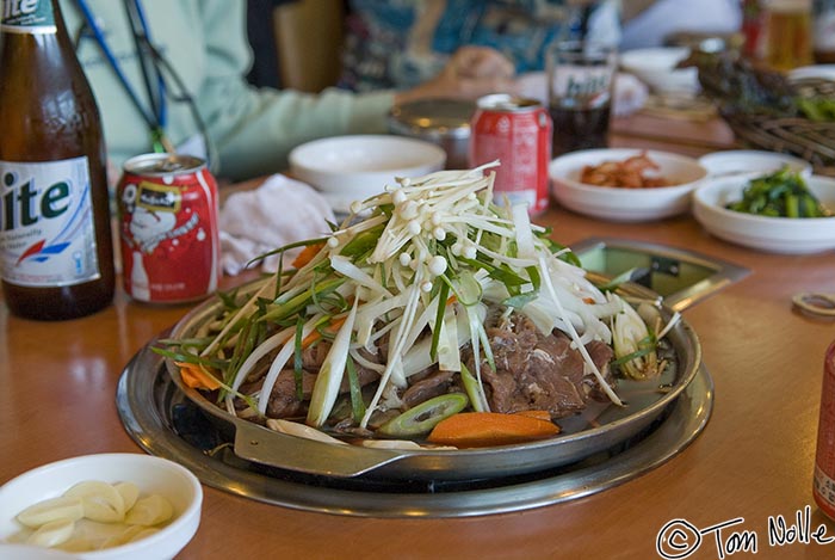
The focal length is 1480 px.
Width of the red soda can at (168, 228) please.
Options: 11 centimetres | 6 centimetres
6 centimetres
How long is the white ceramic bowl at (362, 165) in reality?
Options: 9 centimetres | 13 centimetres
13 centimetres
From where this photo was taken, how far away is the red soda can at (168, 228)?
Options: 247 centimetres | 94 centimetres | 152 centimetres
94 centimetres
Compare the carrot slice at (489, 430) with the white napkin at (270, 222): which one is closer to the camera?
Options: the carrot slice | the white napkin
the carrot slice
